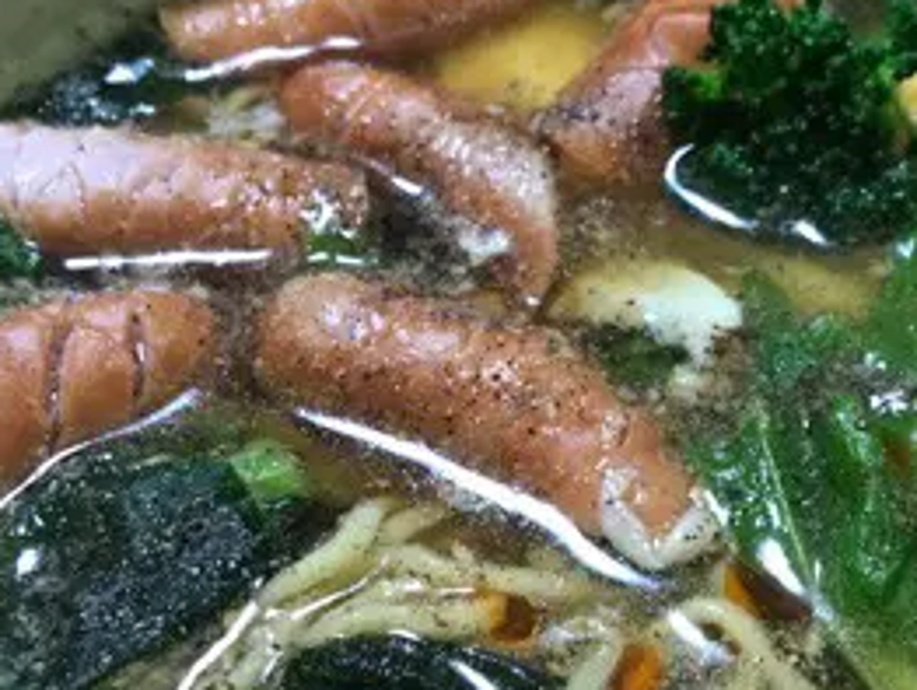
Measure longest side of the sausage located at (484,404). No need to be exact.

0.05 m.

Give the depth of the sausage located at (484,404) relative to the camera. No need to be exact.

0.31 m.

